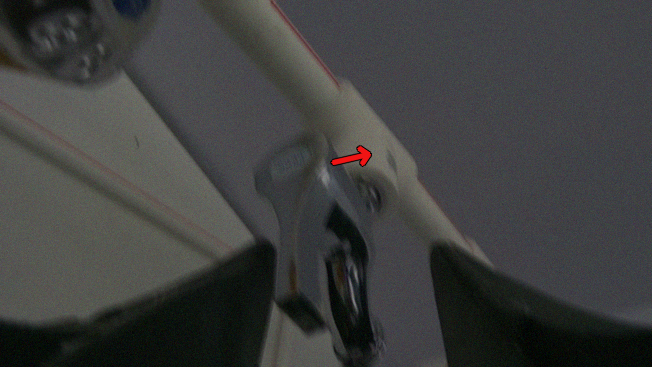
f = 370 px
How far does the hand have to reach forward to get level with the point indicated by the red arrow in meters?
0.05
